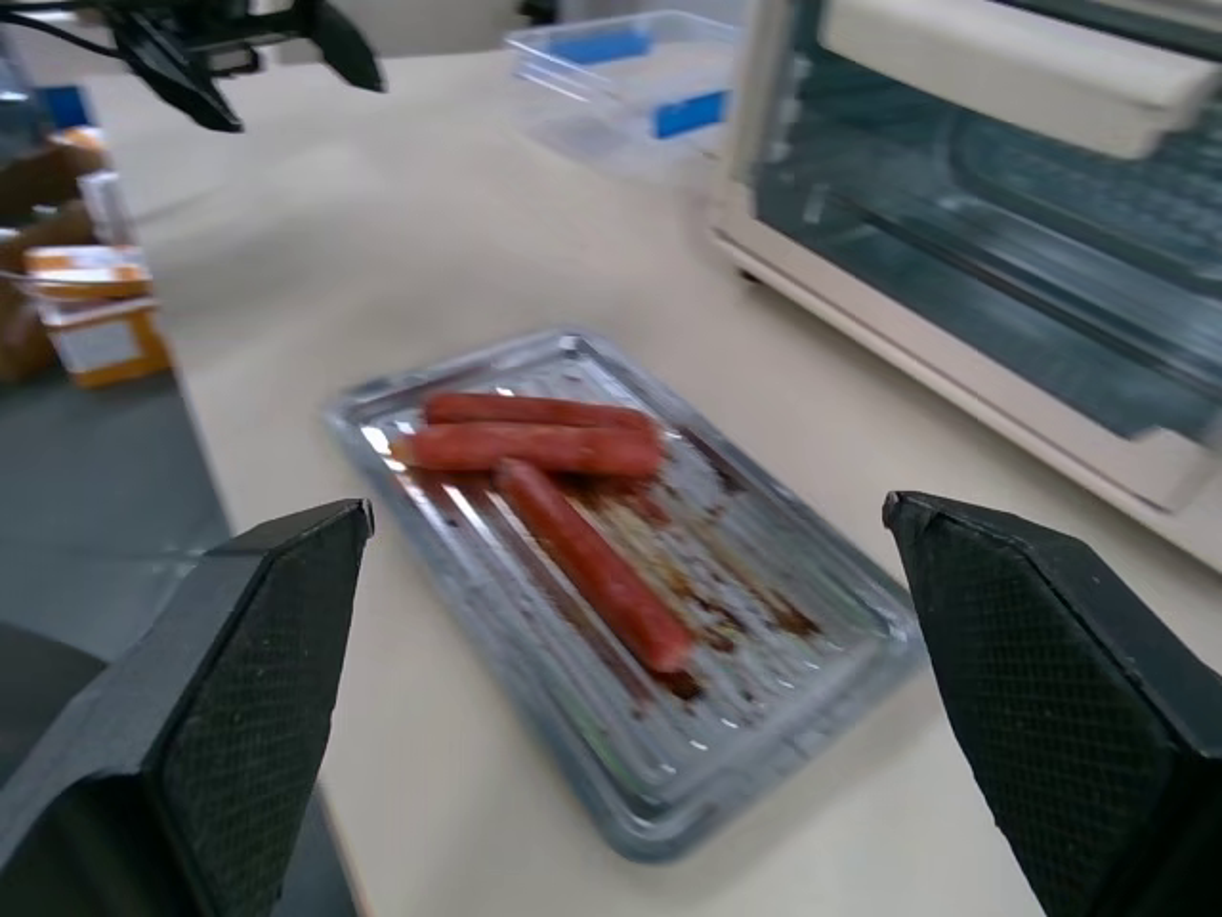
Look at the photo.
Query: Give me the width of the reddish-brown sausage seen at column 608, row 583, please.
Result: 0.7 inches
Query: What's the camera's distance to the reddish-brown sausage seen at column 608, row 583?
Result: 10.4 inches
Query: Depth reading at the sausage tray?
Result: 10.8 inches
